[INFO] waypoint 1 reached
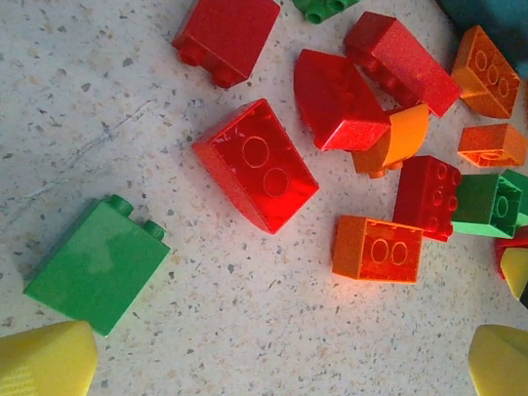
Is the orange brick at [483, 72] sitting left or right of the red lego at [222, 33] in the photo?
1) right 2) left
1)
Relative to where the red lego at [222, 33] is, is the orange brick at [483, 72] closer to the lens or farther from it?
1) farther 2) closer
1)
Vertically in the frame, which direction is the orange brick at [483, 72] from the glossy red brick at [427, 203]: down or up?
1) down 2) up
2)
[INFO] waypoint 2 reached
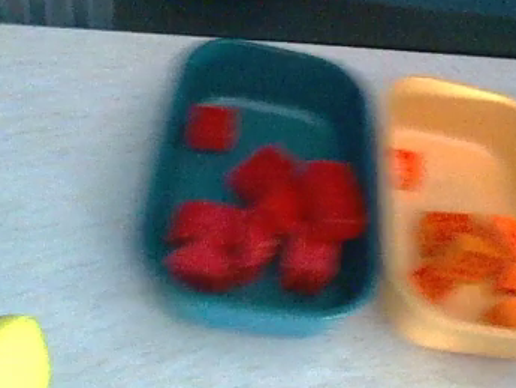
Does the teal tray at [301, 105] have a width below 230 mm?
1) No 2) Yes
2)
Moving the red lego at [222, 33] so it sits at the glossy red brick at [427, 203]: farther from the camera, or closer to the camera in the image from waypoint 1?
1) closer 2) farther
2)
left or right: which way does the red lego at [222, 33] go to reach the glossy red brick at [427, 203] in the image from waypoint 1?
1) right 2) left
1)
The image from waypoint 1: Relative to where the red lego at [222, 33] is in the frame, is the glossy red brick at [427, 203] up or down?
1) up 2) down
2)
